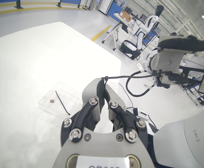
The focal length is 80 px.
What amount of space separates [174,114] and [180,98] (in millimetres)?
1335

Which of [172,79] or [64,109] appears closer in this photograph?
[172,79]

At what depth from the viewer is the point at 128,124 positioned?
6.6cm

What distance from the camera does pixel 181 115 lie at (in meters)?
2.18

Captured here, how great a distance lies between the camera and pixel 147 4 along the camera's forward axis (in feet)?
12.64

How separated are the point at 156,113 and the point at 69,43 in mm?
2125

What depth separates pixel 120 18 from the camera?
1816 millimetres

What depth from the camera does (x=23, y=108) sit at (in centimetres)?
20.1

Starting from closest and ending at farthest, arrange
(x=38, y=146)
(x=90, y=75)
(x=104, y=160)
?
(x=104, y=160) → (x=38, y=146) → (x=90, y=75)

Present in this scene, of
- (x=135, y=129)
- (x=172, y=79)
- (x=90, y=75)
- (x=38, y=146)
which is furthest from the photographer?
(x=90, y=75)

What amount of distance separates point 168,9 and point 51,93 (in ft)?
22.30

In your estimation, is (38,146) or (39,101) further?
(39,101)

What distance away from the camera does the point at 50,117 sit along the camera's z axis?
0.22 m

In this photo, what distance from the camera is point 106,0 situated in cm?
416.2

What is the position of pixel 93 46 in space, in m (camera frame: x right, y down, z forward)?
(-0.083, -0.300, 0.599)

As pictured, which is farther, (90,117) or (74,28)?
(74,28)

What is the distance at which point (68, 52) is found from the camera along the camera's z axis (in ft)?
1.38

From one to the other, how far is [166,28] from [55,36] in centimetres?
653.3

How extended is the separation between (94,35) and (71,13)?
4.494ft

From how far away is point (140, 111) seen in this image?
1250 millimetres

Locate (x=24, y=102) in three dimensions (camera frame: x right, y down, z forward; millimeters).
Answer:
(-233, 55, 209)

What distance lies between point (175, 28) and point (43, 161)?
7.03 m

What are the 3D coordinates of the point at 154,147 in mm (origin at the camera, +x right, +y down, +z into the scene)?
(259, 329, 365)
